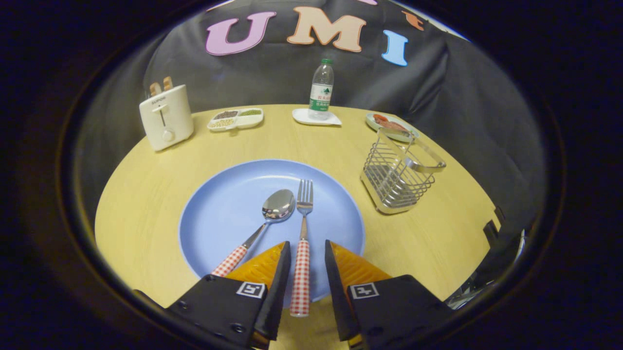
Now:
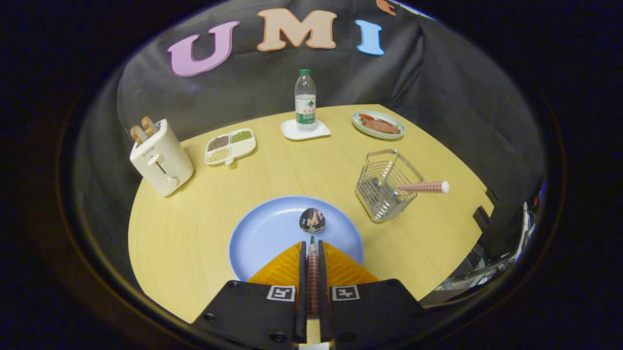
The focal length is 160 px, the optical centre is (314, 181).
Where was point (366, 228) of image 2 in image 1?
[369, 217]
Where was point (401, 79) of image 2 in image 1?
[420, 94]
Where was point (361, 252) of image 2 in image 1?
[362, 241]
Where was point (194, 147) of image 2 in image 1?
[202, 117]
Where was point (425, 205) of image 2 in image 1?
[436, 208]
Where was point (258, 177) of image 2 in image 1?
[255, 146]
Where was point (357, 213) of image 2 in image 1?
[361, 199]
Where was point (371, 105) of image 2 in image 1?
[386, 113]
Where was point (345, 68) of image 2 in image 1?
[368, 73]
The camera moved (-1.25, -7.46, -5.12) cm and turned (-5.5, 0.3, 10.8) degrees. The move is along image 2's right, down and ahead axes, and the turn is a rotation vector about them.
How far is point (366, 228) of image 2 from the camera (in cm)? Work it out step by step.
Same point in image 1: (369, 217)
Lens distortion: too large to triangulate
Depth by eye ≈ 26.0 cm
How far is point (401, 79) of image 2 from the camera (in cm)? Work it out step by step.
Same point in image 1: (420, 94)
Lens distortion: too large to triangulate
Depth by eye ≈ 63.3 cm
